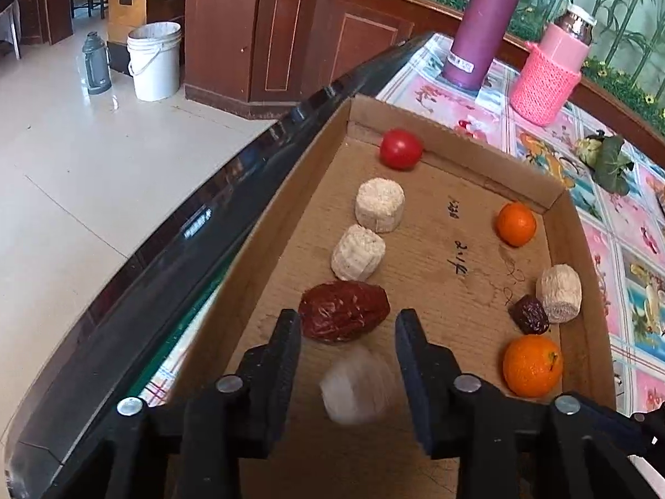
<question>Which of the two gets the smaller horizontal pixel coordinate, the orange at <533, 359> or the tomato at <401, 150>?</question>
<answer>The tomato</answer>
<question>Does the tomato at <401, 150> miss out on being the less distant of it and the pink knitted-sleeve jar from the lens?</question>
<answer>No</answer>
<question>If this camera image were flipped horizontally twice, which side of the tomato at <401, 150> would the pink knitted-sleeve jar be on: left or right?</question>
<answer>Right</answer>
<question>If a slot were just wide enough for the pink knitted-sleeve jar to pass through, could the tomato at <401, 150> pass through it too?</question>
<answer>Yes</answer>
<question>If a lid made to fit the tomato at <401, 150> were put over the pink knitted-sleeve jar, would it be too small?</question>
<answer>Yes</answer>
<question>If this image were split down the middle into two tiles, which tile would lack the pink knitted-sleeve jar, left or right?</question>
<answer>Left</answer>
